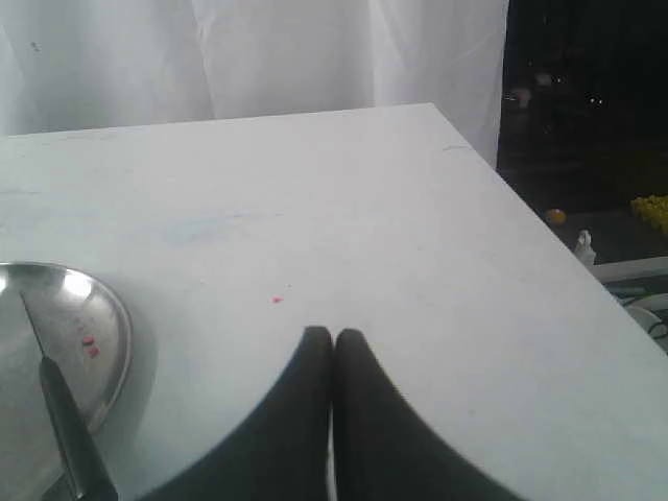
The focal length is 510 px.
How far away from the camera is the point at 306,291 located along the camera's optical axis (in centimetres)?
39.7

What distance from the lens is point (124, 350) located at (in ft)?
1.14

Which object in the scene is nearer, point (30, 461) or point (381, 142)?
point (30, 461)

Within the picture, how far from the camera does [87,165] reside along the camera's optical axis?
0.62m

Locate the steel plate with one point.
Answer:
[105,325]

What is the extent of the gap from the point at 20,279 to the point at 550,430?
1.294 ft

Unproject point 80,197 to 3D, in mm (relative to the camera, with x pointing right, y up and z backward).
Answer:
(-267, 31, -551)

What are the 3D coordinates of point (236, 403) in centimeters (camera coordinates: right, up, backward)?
(-5.8, -10.6, -31.2)

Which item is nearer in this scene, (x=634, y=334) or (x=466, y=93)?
(x=634, y=334)

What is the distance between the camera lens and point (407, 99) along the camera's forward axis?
0.75 m

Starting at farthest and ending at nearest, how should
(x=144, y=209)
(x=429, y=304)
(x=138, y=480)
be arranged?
(x=144, y=209), (x=429, y=304), (x=138, y=480)

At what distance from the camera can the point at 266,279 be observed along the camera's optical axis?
41.4 centimetres

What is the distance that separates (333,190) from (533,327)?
0.814 ft

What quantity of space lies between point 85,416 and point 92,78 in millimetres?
533

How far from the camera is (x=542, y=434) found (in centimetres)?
28.3

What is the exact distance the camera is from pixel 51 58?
678mm

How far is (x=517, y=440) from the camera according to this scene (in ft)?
0.92

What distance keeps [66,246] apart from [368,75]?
0.46 meters

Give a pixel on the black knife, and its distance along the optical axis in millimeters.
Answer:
(66, 419), 285 millimeters
